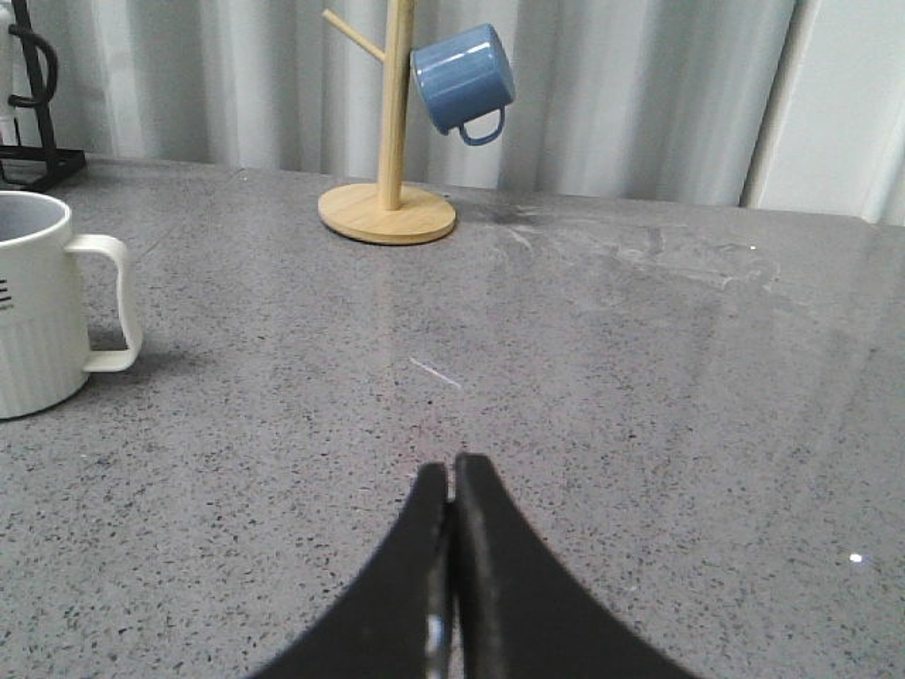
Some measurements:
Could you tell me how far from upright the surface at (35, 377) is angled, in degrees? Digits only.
6
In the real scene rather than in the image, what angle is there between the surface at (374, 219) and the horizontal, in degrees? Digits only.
3
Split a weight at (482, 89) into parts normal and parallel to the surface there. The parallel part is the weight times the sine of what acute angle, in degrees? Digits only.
78
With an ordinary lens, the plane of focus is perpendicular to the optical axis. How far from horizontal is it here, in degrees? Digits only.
60
